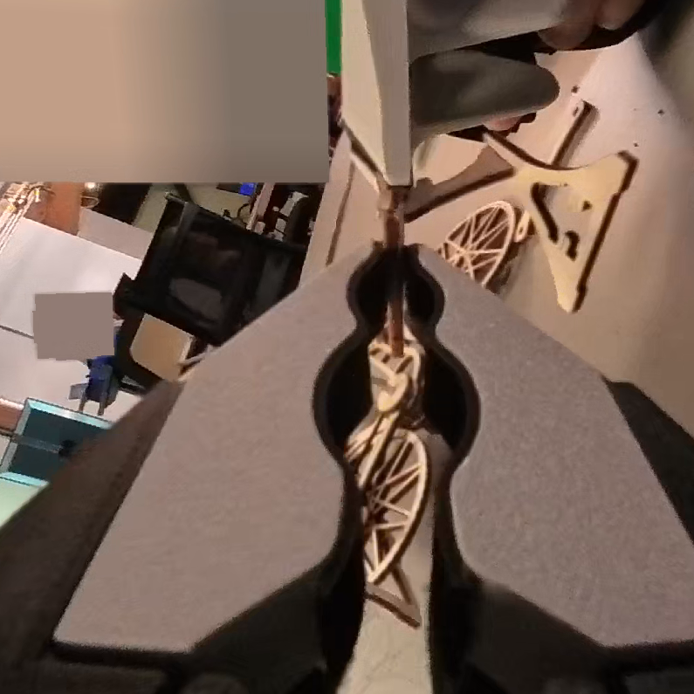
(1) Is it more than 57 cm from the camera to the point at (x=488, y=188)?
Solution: no
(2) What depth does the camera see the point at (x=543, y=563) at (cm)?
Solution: 7.1 cm from the camera.
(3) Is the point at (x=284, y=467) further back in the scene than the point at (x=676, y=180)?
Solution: no
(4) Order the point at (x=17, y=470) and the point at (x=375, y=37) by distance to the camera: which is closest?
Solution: The point at (x=375, y=37) is closer to the camera.
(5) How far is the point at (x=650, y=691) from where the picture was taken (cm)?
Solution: Looks like 6.0 cm.
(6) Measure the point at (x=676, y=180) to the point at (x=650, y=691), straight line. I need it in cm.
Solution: Looks like 15.6 cm.
